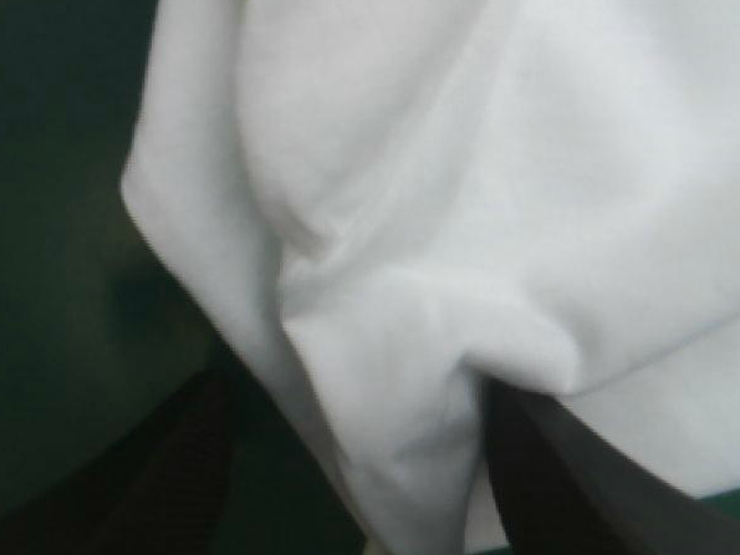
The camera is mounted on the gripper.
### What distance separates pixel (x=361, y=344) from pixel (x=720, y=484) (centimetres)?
7.9

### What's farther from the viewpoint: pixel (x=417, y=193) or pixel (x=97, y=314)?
pixel (x=97, y=314)

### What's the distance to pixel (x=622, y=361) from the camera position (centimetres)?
10.6

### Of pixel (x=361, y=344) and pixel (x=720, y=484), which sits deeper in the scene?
pixel (x=720, y=484)

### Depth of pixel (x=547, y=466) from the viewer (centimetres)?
9.1

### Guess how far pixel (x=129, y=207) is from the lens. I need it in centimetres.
9.5

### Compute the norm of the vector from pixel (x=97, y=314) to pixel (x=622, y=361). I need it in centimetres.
9.6

